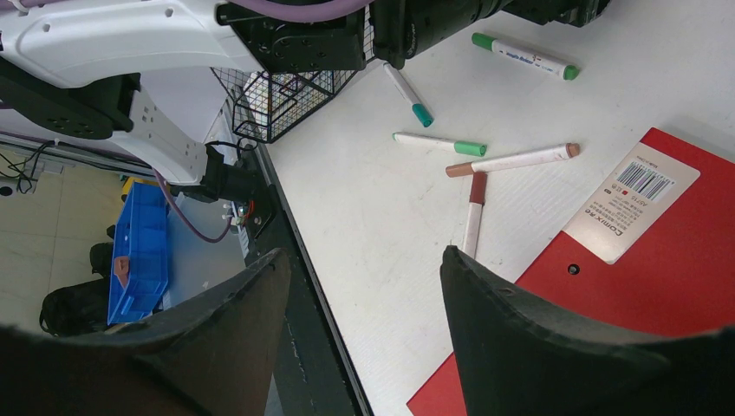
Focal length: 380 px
Prompt: Depth to the white marker at pixel (544, 62), please.
A) 34 cm
B) 16 cm
C) 7 cm
D) 3 cm
Response: A

Prompt: Would a 1.5 cm advance of the TCP along its approach vector fall short of the red folder?
A) Yes
B) No
Response: A

Prompt: If the gripper were to line up with the red folder, would it shift left or right?
A) right
B) left
Response: A

